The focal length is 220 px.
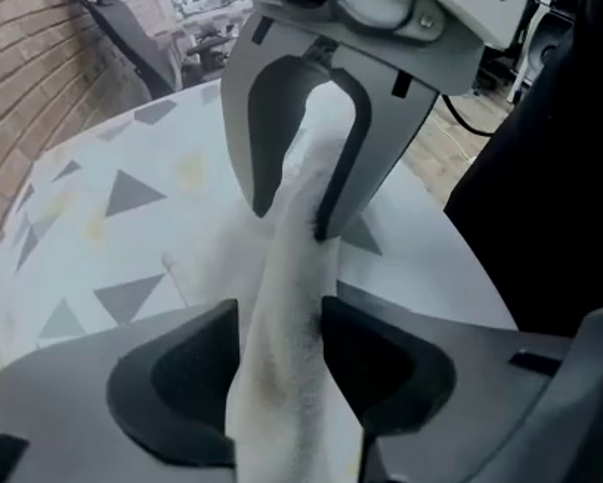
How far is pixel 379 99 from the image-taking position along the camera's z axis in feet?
0.258

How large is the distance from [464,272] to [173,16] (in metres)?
1.910

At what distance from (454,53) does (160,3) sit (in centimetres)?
287.7

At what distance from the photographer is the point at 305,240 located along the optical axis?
128mm

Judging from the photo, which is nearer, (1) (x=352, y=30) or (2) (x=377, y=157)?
(1) (x=352, y=30)

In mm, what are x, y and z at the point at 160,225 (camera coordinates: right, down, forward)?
(-135, -11, 190)

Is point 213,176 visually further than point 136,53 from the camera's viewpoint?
No

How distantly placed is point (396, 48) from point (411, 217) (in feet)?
0.467

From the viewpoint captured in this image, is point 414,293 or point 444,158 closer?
point 414,293

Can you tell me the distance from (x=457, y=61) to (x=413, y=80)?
20 millimetres

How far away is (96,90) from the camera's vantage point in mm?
460

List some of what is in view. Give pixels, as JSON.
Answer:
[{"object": "white towel", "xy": [281, 402]}]

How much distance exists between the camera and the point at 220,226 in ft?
0.611

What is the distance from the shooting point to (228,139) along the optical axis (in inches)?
4.36

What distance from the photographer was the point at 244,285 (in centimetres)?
16.4

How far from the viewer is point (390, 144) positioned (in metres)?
0.089

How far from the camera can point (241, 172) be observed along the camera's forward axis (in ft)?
0.396

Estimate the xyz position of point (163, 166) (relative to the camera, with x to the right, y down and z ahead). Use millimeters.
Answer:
(-166, -85, 226)
